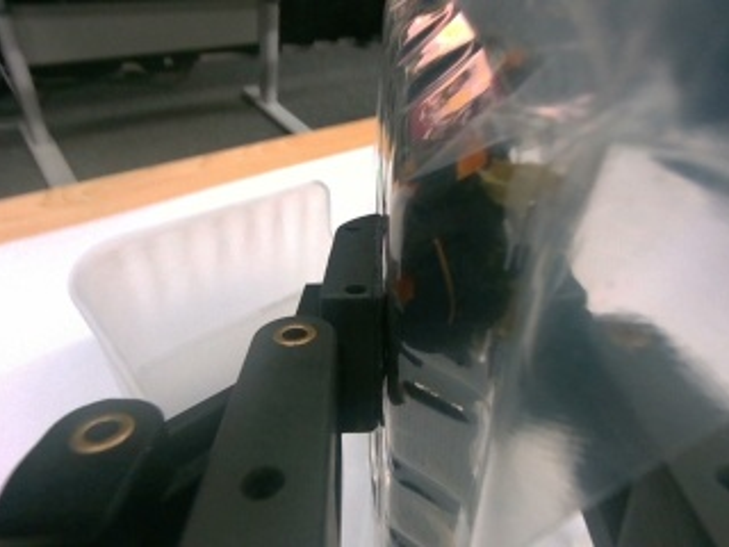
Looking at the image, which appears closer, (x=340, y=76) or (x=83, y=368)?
(x=83, y=368)

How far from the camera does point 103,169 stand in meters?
1.503

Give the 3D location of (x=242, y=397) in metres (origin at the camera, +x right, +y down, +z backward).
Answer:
(-0.015, 0.016, -0.065)

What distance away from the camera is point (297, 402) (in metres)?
0.063

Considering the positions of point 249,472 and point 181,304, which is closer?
point 249,472

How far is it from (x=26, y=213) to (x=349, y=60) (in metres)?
2.226

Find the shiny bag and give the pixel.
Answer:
[511, 229]

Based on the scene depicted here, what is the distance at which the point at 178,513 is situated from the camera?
6.1cm

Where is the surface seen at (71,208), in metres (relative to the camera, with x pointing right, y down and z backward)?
(-0.208, -0.046, -0.368)

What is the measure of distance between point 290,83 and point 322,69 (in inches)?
9.29

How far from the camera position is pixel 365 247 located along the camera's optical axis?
104 mm

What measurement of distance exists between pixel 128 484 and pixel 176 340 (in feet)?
0.574

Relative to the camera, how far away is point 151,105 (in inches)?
71.63

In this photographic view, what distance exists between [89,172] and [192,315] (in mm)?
1487

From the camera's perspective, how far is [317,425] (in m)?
0.059

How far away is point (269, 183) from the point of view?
402 mm

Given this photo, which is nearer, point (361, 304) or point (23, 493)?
point (23, 493)

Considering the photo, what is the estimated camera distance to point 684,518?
0.156ft
